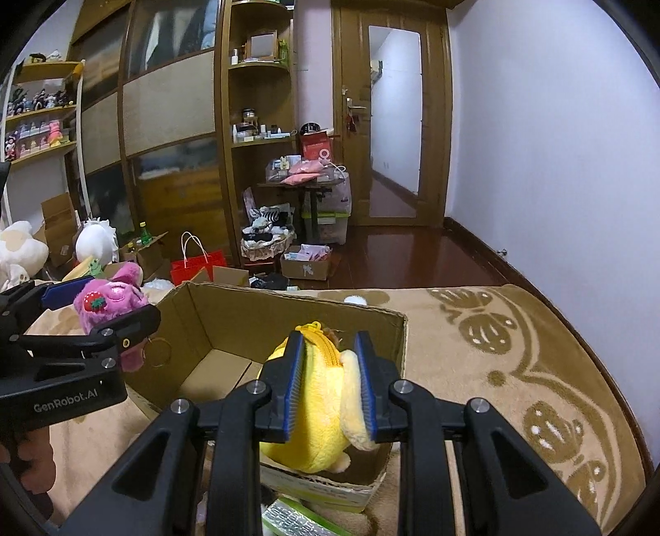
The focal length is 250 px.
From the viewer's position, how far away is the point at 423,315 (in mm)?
358

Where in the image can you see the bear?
[107, 306]

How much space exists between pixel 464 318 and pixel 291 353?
33.5cm

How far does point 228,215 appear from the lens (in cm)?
127.8

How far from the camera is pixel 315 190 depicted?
3.983ft

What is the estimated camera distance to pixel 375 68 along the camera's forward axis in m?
1.413

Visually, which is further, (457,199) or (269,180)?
(457,199)

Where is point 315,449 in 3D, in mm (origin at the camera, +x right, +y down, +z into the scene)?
(-5, 68, 82)

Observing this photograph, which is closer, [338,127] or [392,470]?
[392,470]

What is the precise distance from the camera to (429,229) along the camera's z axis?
2.001 metres

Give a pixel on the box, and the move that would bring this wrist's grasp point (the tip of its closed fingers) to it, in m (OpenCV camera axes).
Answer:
(248,313), offset (-0.085, 0.004, 0.124)

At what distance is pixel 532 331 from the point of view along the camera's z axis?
312 mm

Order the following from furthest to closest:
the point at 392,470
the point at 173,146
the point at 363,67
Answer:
the point at 363,67, the point at 173,146, the point at 392,470

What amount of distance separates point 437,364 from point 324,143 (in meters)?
1.569

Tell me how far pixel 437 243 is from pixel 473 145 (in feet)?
2.619

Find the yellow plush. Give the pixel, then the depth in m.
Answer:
(317, 412), 0.090 m

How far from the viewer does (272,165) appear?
1.209 meters

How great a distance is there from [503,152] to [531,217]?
1.505ft

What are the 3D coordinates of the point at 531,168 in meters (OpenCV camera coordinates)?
(1.070, -0.559, 0.940)

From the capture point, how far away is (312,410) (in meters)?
0.090
